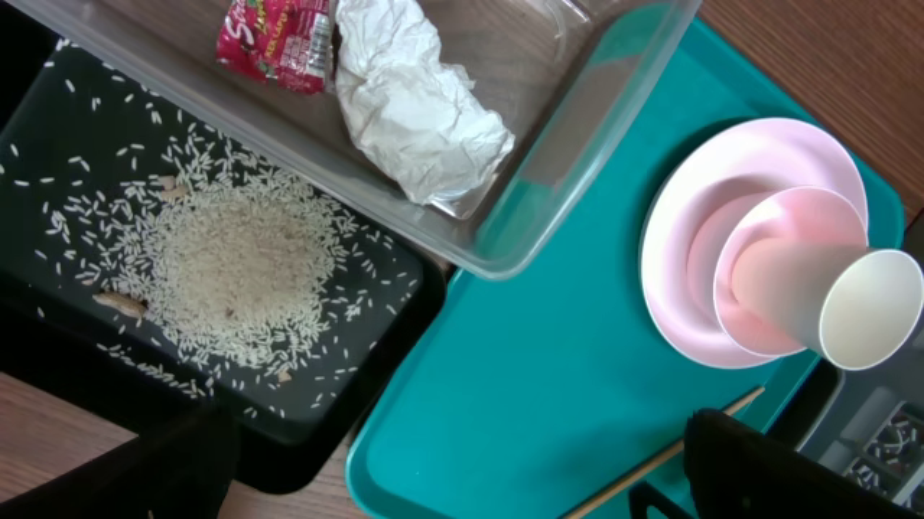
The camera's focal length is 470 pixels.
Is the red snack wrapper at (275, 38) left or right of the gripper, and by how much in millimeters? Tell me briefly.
Should be 104 mm left.
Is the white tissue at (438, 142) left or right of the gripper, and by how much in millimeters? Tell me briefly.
Should be 14 mm left.
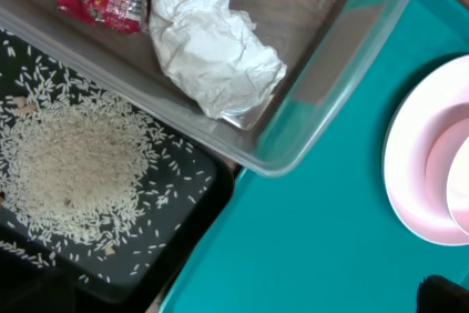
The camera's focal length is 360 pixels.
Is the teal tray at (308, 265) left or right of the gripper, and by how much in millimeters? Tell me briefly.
Should be 61 mm right.
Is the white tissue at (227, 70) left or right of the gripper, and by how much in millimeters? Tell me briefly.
Should be 14 mm left.
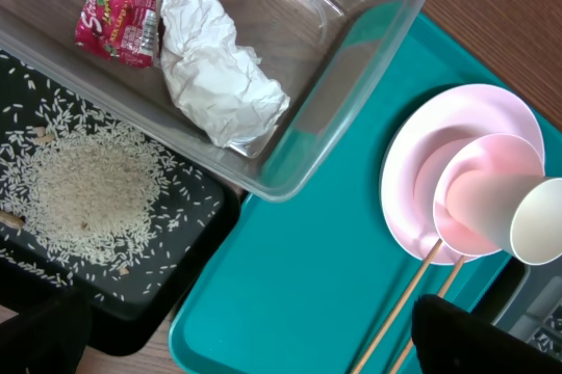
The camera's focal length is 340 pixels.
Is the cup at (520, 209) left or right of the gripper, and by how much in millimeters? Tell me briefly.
Should be 216 mm right.
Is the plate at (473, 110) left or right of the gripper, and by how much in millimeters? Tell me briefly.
Should be 216 mm right.
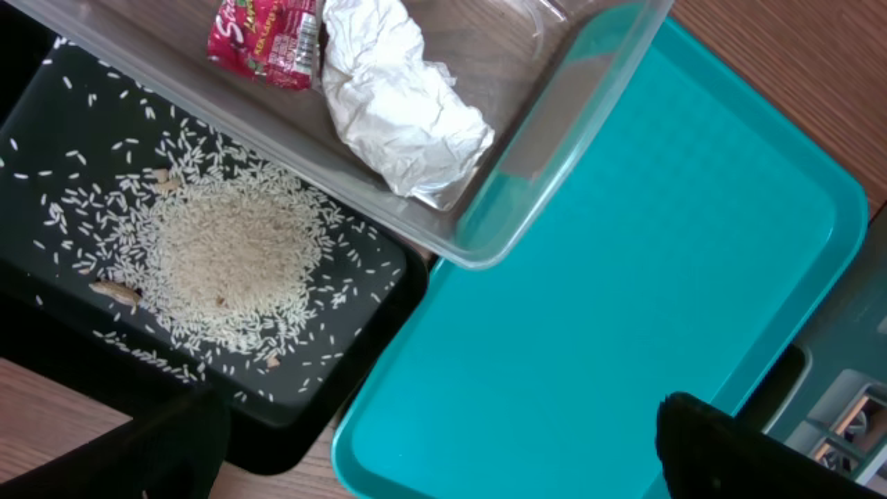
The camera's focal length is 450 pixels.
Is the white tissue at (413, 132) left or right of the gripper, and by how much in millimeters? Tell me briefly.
Should be 18 mm left.
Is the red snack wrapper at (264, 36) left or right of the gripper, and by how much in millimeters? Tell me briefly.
Should be 105 mm left.
